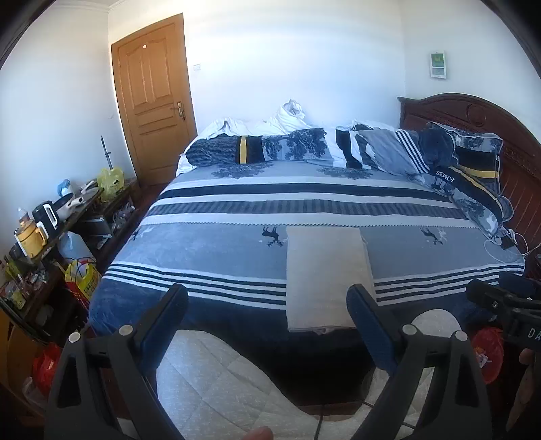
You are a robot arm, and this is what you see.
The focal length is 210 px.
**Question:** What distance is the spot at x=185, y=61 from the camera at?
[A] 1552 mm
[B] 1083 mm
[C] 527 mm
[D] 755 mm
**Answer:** A

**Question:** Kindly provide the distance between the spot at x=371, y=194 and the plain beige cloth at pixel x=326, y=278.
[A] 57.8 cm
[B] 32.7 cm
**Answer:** A

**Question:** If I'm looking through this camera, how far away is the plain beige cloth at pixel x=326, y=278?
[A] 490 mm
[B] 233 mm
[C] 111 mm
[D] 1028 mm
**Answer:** A

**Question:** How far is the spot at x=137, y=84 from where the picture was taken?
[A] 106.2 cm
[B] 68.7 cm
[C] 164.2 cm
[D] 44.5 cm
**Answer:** C

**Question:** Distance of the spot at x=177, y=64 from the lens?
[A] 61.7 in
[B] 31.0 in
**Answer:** A

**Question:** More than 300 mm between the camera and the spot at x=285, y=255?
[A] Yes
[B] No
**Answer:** A

